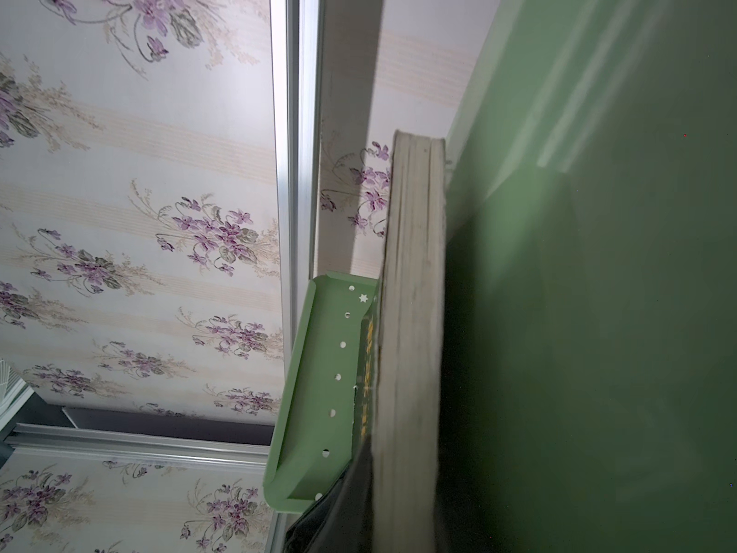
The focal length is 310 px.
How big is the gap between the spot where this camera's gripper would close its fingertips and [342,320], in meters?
0.236

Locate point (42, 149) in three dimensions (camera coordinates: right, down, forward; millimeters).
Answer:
(-335, -123, 355)

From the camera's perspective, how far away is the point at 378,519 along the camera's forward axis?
7.0cm

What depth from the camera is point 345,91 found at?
28.0cm

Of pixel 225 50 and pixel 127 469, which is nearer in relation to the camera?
pixel 225 50

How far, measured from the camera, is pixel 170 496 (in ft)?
2.254

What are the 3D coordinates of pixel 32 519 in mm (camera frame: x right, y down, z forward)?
(-620, 421, 643)

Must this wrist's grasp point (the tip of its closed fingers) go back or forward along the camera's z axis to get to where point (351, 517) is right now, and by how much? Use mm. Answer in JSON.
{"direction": "back", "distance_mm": 29}

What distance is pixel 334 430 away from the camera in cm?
27.9

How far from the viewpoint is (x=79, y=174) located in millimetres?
370

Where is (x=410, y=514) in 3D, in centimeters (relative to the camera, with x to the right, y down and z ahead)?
(1.0, 5.1, 7.0)

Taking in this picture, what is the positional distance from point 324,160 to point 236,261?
198 millimetres

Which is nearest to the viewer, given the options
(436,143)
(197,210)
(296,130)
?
(436,143)

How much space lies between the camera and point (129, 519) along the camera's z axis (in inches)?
25.89

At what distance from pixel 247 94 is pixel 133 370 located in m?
0.603

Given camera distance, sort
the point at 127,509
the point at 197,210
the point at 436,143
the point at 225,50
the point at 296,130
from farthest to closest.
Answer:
the point at 127,509
the point at 197,210
the point at 225,50
the point at 296,130
the point at 436,143

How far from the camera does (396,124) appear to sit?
295 millimetres

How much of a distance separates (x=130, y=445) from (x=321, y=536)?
87.0 centimetres

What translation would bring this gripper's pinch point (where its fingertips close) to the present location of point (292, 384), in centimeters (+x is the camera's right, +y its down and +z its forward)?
(-7.5, 3.9, 18.9)

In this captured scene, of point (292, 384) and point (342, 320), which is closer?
point (292, 384)

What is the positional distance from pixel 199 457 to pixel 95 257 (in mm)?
478

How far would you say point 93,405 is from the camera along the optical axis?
765mm

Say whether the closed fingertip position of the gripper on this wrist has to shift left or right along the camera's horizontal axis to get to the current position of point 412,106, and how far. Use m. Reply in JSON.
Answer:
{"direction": "right", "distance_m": 0.032}

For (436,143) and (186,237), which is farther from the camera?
(186,237)

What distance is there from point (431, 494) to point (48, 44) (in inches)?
16.56

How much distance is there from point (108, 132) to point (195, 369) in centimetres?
44.0

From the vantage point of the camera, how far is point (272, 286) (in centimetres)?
46.7
